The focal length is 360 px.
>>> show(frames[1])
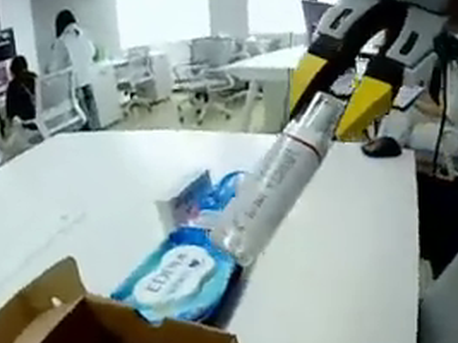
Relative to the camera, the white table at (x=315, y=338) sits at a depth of 0.329 meters.
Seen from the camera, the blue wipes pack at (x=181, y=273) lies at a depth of 0.392 meters.
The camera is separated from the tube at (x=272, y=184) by 0.209 meters.
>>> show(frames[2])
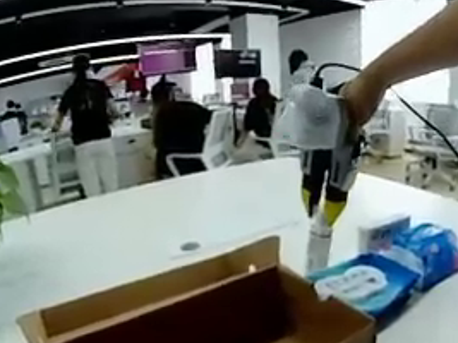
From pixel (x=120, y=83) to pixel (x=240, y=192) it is 5.565 meters.
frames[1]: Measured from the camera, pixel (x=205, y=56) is 4.586 meters away.
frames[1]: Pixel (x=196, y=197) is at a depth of 0.551 meters.
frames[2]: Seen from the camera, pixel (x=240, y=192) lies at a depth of 1.037 meters.
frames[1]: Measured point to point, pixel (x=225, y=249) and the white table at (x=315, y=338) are 0.195 meters apart.
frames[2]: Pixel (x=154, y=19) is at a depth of 6.791 meters.
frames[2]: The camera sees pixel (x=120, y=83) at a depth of 6.001 meters.
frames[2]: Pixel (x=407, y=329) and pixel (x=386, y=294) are 0.055 meters apart.
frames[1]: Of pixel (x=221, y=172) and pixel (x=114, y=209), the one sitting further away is pixel (x=221, y=172).
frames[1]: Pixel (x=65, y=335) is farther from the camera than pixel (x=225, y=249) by 0.062 meters.
